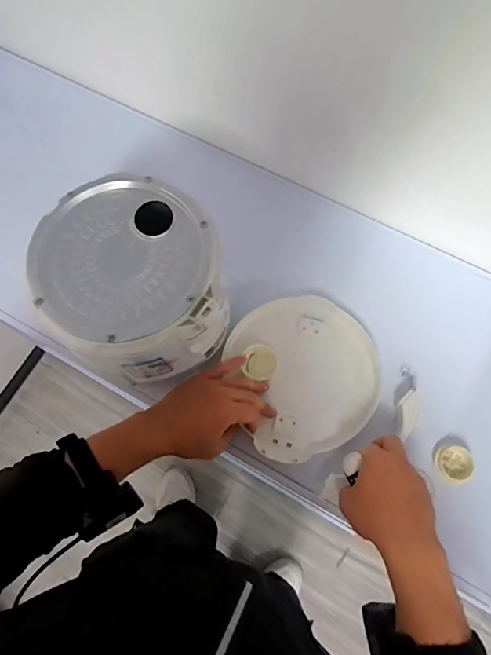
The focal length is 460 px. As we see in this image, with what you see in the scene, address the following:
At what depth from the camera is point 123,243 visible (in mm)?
483

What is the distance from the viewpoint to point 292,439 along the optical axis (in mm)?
584

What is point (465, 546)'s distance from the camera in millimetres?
568

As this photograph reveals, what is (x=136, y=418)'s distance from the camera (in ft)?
1.724

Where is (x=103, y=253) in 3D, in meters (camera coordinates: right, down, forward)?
(-0.151, -0.078, 0.484)

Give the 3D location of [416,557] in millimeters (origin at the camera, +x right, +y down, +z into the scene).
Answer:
(150, 202, 404)

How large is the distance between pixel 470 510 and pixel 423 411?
5.15 inches

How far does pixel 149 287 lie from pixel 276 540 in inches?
48.92

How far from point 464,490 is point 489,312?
234 millimetres

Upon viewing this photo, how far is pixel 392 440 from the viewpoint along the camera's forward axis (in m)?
0.522

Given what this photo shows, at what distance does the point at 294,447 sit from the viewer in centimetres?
57.8

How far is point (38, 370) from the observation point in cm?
172.5

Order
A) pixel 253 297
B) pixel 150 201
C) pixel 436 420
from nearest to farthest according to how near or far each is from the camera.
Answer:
pixel 150 201 < pixel 436 420 < pixel 253 297

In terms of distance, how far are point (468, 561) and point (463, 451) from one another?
0.430 feet

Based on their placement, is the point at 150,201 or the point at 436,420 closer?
the point at 150,201

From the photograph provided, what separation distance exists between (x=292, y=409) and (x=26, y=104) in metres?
0.793

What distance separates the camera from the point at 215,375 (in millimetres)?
580

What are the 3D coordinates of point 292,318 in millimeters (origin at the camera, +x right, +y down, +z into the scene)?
(65, -13, 641)

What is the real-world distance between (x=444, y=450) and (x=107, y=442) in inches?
16.10

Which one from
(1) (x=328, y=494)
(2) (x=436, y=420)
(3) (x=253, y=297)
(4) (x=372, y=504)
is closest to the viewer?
(4) (x=372, y=504)

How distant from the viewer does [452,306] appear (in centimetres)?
62.8

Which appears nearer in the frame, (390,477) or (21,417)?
(390,477)

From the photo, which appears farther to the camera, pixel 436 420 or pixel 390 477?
pixel 436 420
